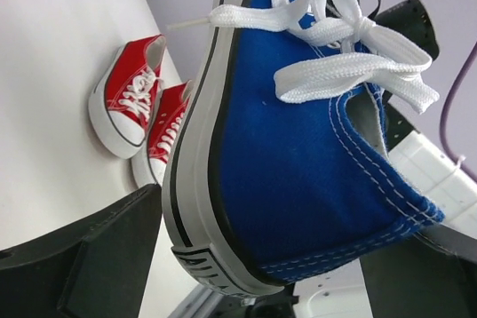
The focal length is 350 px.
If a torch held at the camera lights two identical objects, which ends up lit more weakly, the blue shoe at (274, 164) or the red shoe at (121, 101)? the red shoe
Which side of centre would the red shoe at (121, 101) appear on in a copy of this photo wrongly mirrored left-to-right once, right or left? right
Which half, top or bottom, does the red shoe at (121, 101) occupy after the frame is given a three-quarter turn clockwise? bottom
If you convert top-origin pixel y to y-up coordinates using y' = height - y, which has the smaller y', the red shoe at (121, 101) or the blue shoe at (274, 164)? the blue shoe
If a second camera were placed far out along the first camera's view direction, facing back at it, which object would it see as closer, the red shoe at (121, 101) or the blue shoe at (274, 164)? the red shoe
